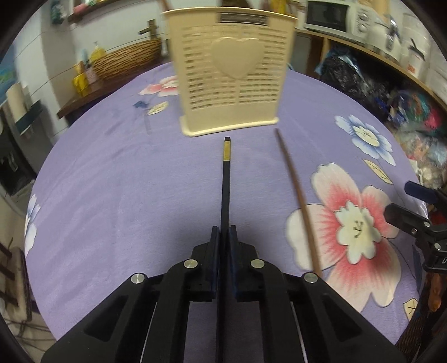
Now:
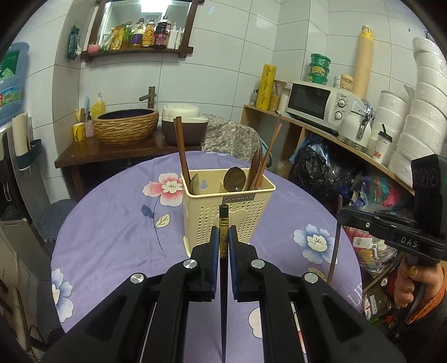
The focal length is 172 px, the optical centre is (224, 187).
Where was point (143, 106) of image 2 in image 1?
[145, 39]
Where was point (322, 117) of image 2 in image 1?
[344, 30]
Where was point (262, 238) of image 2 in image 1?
[295, 117]
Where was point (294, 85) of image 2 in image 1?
[309, 2]
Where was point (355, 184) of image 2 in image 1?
[391, 99]
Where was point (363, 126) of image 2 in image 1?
[391, 37]
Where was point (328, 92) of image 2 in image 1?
[347, 6]
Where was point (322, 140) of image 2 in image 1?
[349, 51]
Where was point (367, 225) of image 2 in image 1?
moved
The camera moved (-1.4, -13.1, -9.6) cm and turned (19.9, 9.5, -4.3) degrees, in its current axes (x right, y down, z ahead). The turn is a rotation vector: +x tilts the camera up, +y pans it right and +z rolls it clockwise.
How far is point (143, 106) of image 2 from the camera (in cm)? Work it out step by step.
Same point in image 1: (145, 39)
Lens distortion: too large to triangulate
Estimated depth: about 98.1 cm
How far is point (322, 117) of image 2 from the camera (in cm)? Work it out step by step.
Same point in image 1: (344, 30)
Lens distortion: too large to triangulate
Estimated depth: about 79.0 cm
